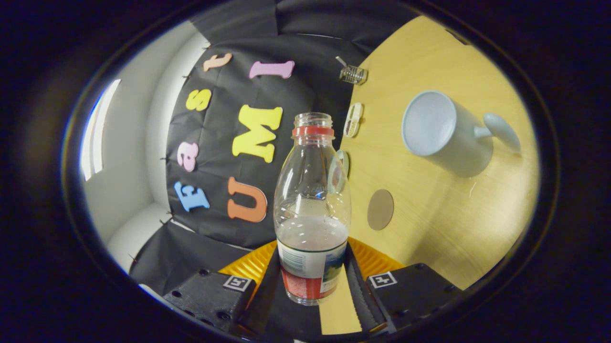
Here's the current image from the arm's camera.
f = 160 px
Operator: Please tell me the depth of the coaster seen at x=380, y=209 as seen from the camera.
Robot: 0.353 metres
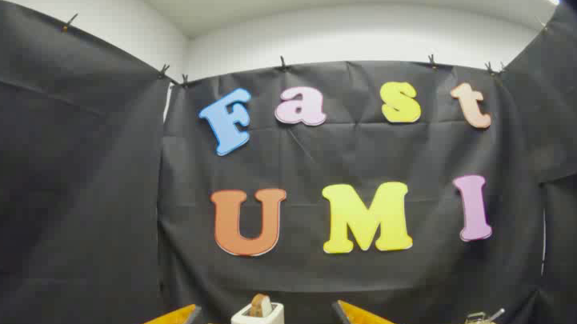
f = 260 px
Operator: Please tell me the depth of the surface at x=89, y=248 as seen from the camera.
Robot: 0.714 metres
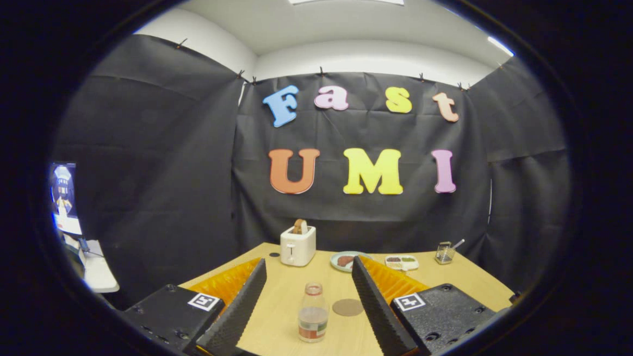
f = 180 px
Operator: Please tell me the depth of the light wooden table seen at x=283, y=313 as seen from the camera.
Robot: 0.349 metres
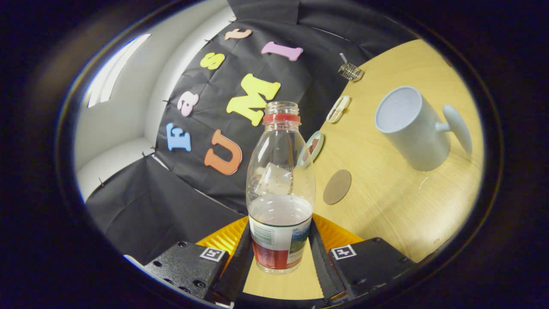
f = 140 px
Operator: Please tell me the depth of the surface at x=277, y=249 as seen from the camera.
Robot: 0.099 metres
